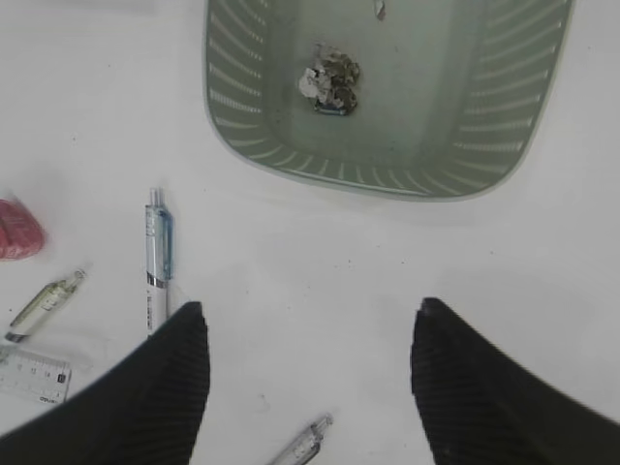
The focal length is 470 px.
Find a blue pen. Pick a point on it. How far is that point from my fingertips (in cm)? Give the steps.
Where the fingertips would meet: pixel (307, 313), depth ≈ 12.1 cm
Blue pen: pixel (158, 217), depth ≈ 30.4 cm
Ahead = object depth - fingertip depth = 30.4 - 12.1 = 18.3 cm
Right of the fingertips ≈ -9.7 cm
Down from the fingertips ≈ -2.3 cm
Straight-line distance = √(ahead² + right² + down²) = √(18.3² + (-9.7)² + (-2.3)²) = 20.8 cm
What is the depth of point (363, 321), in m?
0.31
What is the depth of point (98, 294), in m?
0.32
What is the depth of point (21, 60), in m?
0.31
